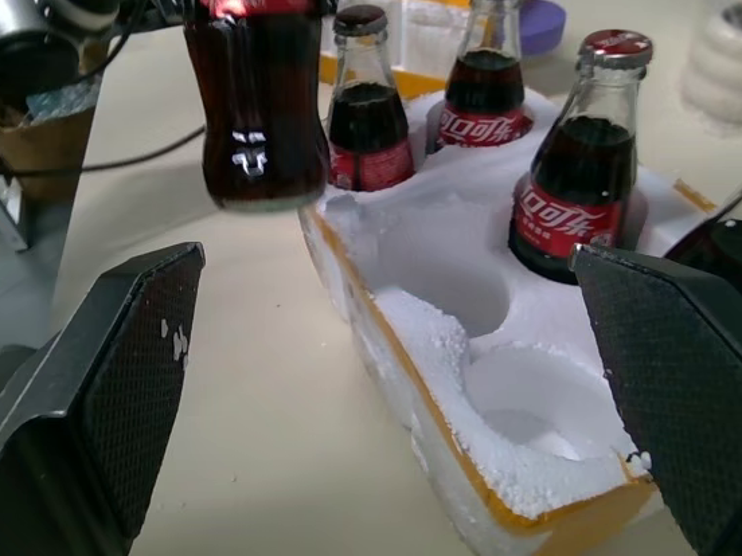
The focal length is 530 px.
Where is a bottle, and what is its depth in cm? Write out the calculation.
Position in the image: (571, 199)
Edges: (551, 278), (616, 29)
Apparent size = sqrt((616 - 551)**2 + (278 - 29)**2) = 257 px
Real size ~ 11.6 cm
Depth = focal length * real size / apparent size = 530 * 11.6 / 257 = 23.9 cm
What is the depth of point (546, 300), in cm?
25.9
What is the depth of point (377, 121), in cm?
28.9
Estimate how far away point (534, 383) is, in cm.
23.8
